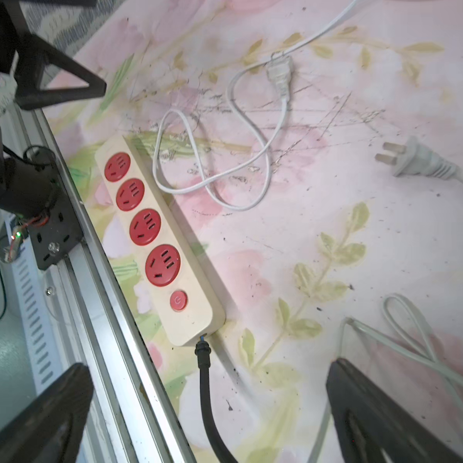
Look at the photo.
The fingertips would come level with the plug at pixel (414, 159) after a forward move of 5.4in.
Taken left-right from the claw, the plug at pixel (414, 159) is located 6.2in to the right.
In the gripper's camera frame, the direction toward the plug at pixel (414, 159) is up.
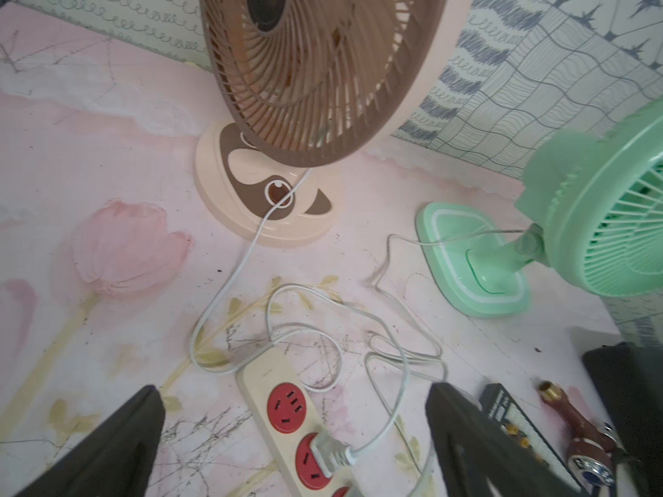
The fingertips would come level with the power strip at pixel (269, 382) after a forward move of 4.4in.
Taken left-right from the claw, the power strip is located 1.0in to the left.
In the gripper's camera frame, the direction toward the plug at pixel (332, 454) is down.
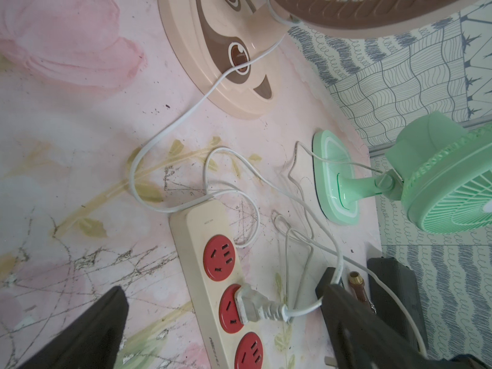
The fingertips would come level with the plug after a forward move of 1.8in.
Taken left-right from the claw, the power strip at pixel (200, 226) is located 0.9in to the left.
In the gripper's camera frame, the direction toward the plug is down.
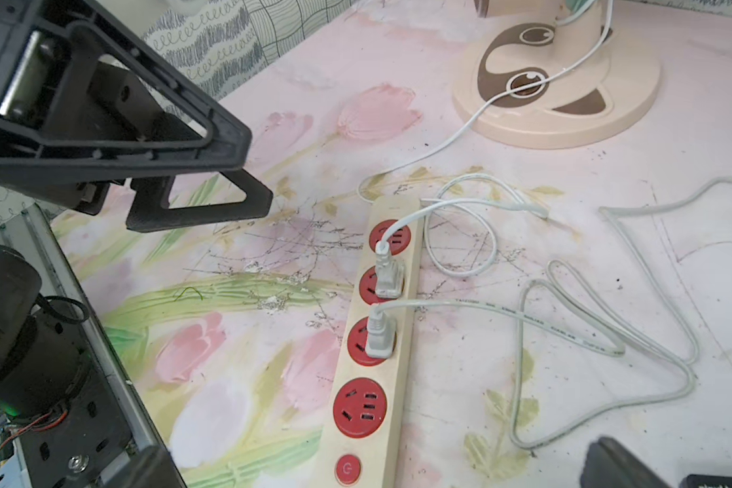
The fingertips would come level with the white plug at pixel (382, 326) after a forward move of 7.0in.
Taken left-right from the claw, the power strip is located 0.5in to the left.
